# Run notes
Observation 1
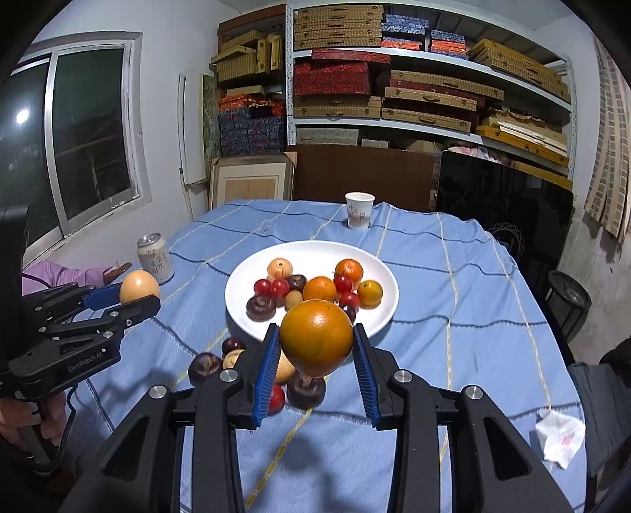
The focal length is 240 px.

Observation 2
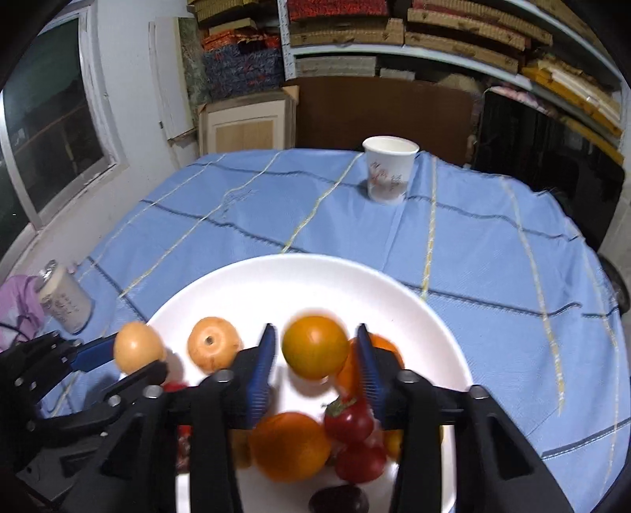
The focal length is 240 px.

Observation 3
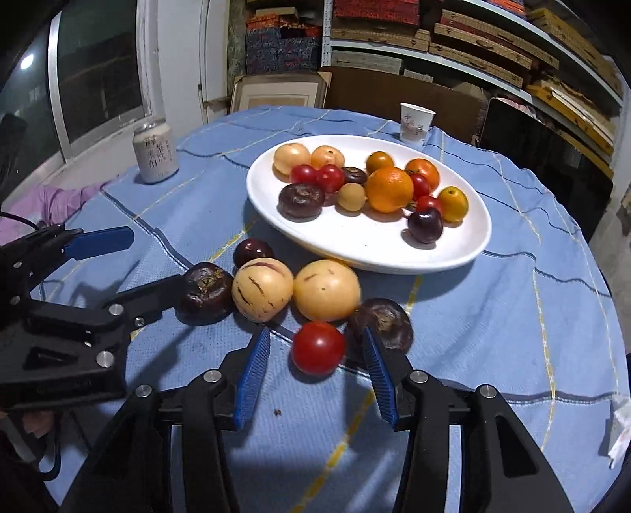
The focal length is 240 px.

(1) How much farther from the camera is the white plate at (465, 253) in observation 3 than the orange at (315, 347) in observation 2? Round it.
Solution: 6 cm.
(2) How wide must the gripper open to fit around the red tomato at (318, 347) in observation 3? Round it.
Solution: About 3 cm.
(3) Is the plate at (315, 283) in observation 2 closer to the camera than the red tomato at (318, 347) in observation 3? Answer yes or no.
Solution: No.
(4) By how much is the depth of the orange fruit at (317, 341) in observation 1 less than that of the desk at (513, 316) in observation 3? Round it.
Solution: 5 cm.
